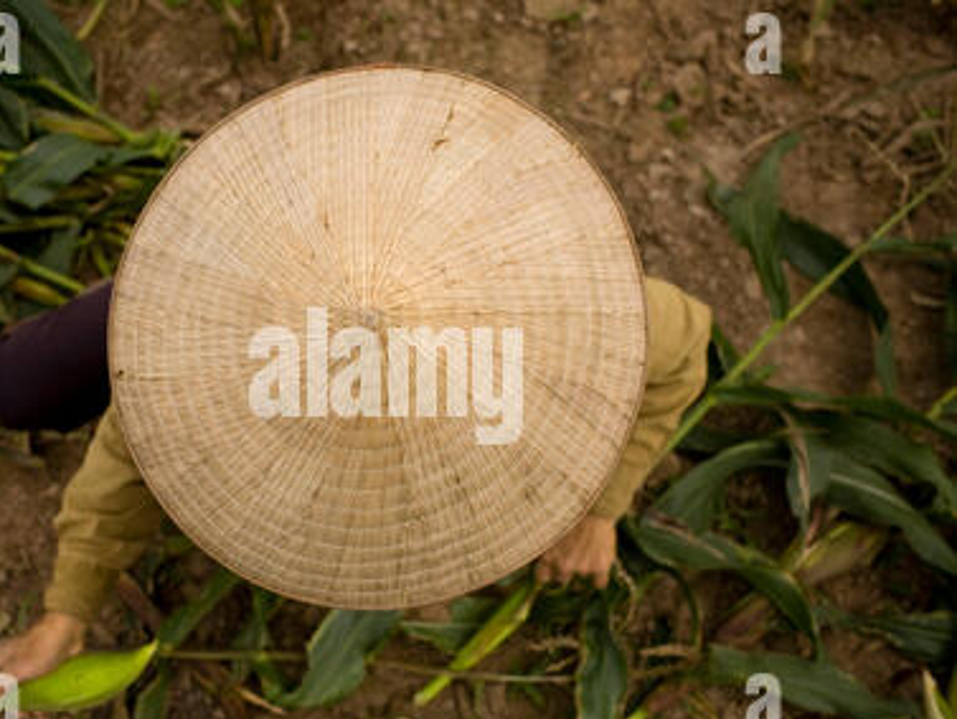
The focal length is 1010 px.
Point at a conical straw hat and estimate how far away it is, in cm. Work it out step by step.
Location: (379, 265)
Opposite edges: (217, 555), (536, 113)
Size in pixels = sqrt((536 - 217)^2 + (555 - 113)^2) = 545 px
Actual size ≈ 38.5 cm
Depth = focal length * actual size / size in pixels = 1010 * 38.5 / 545 = 71.3 cm
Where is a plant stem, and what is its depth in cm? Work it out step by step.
Location: (376, 661)
Opposite edges: (163, 656), (569, 682)
Size in pixels = sqrt((569 - 163)^2 + (682 - 656)^2) = 407 px
Actual size ≈ 47.7 cm
Depth = focal length * actual size / size in pixels = 1010 * 47.7 / 407 = 118.4 cm
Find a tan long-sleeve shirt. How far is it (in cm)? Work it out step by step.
Location: (133, 509)
Opposite edges: (62, 539), (701, 372)
Size in pixels = sqrt((701 - 62)^2 + (539 - 372)^2) = 660 px
Actual size ≈ 60.6 cm
Depth = focal length * actual size / size in pixels = 1010 * 60.6 / 660 = 92.7 cm
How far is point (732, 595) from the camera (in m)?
1.232
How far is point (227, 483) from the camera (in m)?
0.721
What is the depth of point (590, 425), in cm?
73.0
